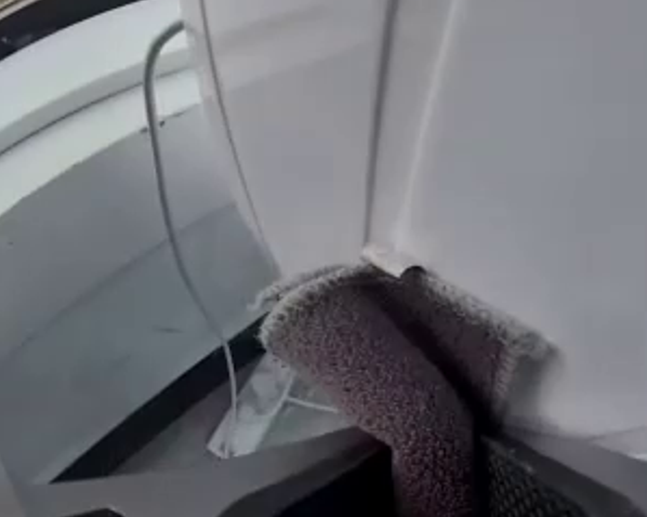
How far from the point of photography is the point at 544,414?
76 mm

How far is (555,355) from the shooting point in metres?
0.061

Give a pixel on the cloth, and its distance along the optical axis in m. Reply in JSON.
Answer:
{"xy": [399, 383], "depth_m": 0.089}

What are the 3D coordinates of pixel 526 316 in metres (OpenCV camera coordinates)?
(0.047, 0.014, 0.066)

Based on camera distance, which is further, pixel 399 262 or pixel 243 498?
pixel 399 262

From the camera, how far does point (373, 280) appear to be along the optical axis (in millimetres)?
101

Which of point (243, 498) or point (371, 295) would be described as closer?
point (243, 498)

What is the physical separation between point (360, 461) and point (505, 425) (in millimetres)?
46

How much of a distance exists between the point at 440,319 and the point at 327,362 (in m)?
0.036

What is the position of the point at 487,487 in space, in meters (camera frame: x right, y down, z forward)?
(0.044, 0.069, 0.076)

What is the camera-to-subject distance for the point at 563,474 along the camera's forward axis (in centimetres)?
5.2

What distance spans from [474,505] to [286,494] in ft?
0.186

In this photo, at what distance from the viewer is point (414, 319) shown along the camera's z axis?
0.097 m

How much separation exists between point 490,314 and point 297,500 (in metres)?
0.068

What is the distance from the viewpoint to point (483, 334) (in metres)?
0.084

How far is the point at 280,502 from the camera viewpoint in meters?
0.063

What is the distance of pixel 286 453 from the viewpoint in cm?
8.3
